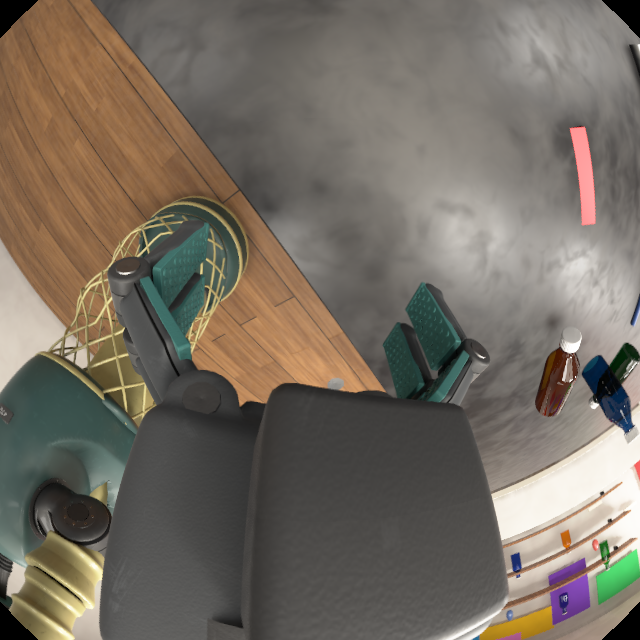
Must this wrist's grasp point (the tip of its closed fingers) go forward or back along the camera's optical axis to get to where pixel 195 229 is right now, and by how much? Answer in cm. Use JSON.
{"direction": "back", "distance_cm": 3.6}

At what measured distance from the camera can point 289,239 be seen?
0.547 feet

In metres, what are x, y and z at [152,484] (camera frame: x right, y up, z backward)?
(-0.027, -0.027, -0.029)

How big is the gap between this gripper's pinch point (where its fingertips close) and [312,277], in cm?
5.2

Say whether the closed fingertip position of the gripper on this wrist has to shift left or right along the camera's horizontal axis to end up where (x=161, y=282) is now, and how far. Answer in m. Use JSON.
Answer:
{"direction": "left", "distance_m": 0.049}

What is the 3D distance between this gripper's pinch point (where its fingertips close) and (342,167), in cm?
7.9

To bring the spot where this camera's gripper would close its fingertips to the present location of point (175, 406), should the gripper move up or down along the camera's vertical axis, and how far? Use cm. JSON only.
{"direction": "down", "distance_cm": 3.2}

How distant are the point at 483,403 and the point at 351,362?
145.0cm

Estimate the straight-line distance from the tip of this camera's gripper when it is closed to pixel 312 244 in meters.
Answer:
0.049

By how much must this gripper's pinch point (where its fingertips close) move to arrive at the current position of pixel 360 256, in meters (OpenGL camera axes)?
(0.034, 0.029, -0.038)

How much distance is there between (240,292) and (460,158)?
1385mm

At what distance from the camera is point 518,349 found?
0.230 meters

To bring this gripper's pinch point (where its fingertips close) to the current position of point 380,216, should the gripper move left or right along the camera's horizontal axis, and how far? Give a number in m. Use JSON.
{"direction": "right", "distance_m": 0.046}

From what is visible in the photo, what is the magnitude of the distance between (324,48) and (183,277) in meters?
0.149

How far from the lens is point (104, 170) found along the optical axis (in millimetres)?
888

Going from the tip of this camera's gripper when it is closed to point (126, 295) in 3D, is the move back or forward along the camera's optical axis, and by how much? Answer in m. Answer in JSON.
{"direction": "back", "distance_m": 0.070}

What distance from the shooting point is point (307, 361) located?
173.6 centimetres

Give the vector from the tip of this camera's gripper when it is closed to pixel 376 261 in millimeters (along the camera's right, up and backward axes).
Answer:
(46, 26, -40)

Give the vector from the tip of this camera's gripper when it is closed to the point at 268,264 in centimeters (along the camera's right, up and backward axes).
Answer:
(-26.0, 27.2, -115.5)

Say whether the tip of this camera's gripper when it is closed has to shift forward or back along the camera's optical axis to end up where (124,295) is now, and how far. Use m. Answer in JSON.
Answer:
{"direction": "back", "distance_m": 0.069}
